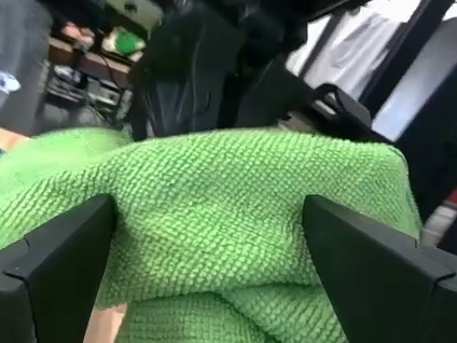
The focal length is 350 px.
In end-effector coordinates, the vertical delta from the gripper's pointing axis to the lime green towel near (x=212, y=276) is 10 mm down.
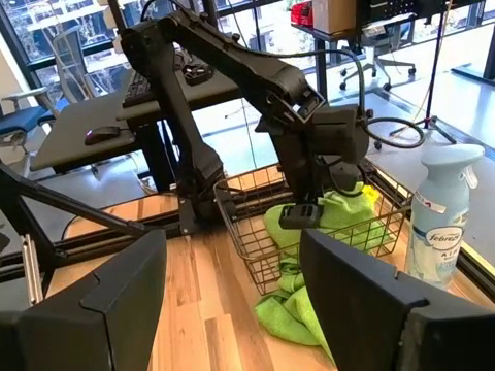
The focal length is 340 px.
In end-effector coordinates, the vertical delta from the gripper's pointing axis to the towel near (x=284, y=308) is 293 mm down.
